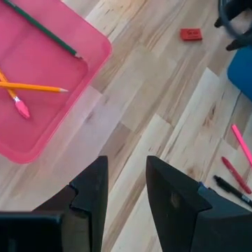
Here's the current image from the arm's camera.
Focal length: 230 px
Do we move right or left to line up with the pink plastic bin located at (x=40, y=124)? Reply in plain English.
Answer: My answer: left.
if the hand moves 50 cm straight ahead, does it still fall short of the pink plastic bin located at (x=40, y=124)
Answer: no
